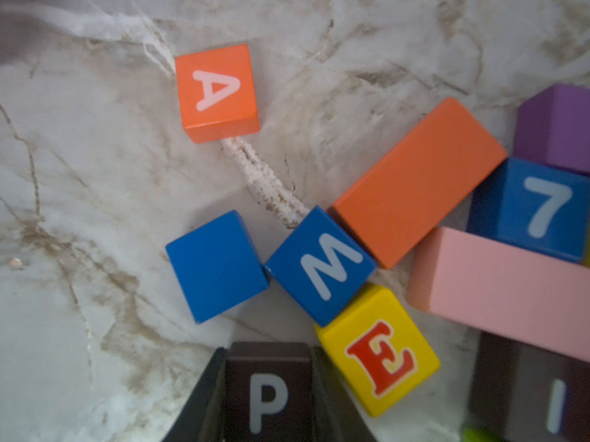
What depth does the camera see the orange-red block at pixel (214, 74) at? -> about 0.097 metres
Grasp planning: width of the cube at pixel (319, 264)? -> about 0.029 metres
